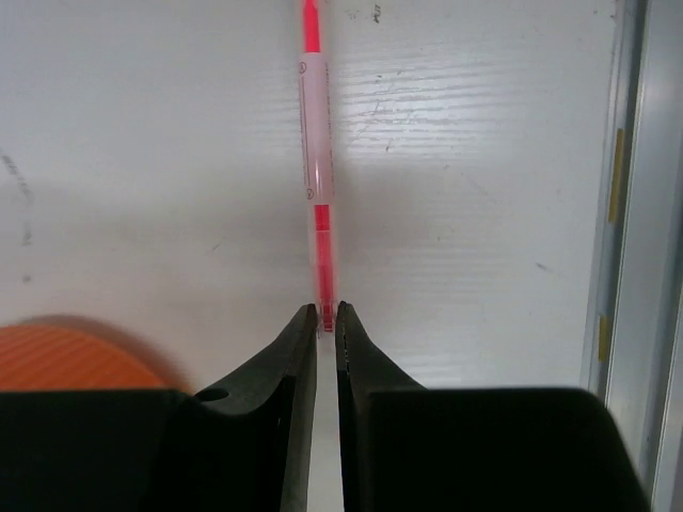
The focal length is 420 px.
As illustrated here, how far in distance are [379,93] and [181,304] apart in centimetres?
13.2

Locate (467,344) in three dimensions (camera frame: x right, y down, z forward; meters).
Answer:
(0.058, 0.040, 0.197)

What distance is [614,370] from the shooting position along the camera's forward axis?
7.85 inches

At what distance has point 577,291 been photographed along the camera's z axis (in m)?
0.189

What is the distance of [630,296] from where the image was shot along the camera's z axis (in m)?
0.194

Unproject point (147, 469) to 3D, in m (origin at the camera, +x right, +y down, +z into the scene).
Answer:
(-0.014, 0.015, 0.030)

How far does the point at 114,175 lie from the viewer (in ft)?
0.624

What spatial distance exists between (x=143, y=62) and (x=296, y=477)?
0.181 metres

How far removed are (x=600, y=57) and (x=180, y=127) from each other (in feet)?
0.579

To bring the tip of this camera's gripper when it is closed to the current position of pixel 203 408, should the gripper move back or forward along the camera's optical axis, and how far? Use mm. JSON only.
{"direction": "back", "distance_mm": 113}

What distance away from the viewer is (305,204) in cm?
18.8

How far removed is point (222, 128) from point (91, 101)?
6.0 centimetres

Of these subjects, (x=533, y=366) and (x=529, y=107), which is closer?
(x=529, y=107)

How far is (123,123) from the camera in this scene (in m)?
0.185

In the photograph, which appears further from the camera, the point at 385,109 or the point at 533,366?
the point at 533,366

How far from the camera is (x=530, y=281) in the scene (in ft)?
0.620

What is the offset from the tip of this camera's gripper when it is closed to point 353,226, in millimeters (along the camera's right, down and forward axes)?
(10, -34, 40)

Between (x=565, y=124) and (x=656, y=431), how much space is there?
16.0cm

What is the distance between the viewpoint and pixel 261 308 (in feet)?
0.656

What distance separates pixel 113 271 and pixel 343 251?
0.363 feet

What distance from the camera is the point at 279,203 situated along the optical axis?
0.618 feet

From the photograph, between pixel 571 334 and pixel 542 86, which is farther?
pixel 571 334

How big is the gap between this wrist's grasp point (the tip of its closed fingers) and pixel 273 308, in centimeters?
5.8

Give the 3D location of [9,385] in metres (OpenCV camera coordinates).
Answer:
(-0.119, 0.045, 0.148)

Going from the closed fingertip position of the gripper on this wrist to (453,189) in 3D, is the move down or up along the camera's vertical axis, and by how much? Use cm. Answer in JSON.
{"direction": "up", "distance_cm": 4.9}
